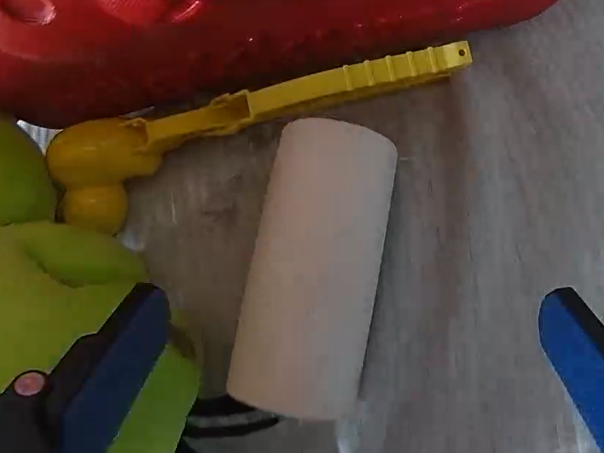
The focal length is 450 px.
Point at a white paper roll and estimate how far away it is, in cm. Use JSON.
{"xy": [308, 299], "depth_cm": 13.8}
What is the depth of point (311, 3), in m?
0.14
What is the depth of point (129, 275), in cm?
15.5
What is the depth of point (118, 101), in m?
0.17
